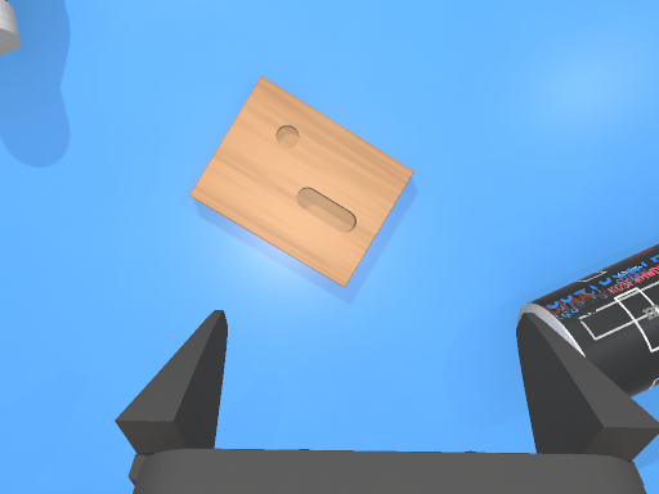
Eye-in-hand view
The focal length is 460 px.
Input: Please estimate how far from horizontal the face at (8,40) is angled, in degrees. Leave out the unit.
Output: 90
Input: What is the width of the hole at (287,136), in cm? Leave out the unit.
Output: 1.1
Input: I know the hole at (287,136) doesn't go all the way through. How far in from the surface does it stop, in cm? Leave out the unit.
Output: 0.3
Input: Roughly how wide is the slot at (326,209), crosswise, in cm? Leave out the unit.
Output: 1.0
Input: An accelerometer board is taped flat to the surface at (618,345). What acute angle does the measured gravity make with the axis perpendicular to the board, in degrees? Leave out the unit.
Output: 15
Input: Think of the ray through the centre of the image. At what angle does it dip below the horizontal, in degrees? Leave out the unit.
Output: 85
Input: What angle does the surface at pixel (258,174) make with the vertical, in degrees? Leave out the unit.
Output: 90
